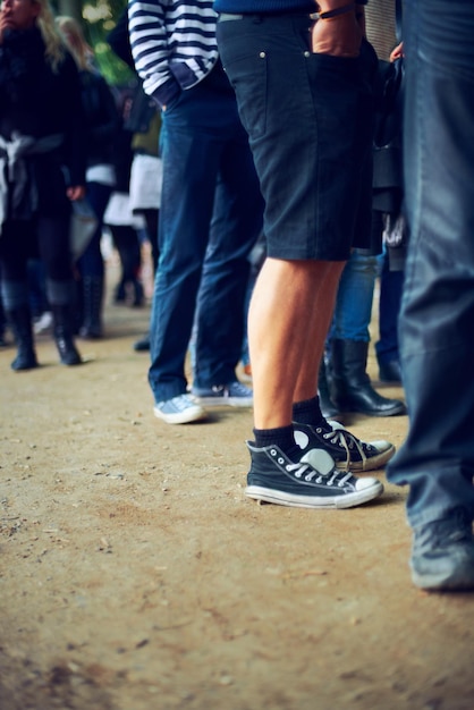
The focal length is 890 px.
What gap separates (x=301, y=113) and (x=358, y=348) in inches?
71.1

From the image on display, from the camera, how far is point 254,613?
203 cm

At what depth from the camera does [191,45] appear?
157 inches

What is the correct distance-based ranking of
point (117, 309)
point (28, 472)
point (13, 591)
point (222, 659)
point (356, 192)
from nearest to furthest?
point (222, 659), point (13, 591), point (356, 192), point (28, 472), point (117, 309)

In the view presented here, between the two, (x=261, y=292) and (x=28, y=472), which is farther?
(x=28, y=472)

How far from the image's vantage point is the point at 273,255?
8.77 feet

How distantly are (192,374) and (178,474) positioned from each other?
68.0 inches

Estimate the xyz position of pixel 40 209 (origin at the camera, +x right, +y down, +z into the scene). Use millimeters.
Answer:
(-1266, -938, 5754)

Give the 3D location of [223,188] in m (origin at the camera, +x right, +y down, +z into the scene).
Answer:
(-0.06, -0.81, 4.35)

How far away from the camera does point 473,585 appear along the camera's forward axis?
205 cm

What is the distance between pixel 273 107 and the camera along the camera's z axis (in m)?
2.62

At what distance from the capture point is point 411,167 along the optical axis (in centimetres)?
216

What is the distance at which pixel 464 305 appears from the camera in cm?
210

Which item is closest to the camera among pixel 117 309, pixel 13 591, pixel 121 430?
pixel 13 591

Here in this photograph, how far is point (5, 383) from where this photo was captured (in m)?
5.46

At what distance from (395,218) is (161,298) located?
4.05ft

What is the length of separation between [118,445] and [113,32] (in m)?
2.11

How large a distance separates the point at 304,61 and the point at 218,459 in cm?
152

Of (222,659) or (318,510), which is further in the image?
(318,510)

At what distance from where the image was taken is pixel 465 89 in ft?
6.75

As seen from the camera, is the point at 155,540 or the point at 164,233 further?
the point at 164,233

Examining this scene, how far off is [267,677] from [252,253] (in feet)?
11.6

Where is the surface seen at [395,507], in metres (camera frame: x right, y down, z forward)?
(0.48, 0.46, 2.70)
